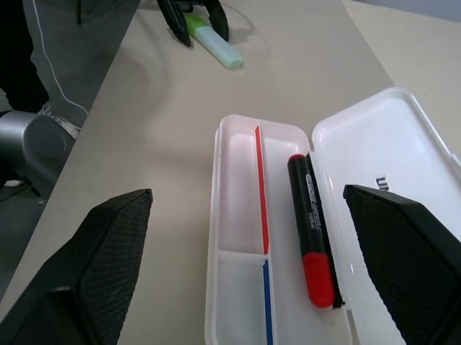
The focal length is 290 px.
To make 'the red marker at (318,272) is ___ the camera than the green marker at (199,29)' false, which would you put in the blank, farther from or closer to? farther from
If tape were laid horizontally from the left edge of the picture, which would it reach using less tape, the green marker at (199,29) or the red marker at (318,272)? the green marker
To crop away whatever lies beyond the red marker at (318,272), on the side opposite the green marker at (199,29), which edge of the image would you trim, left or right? right
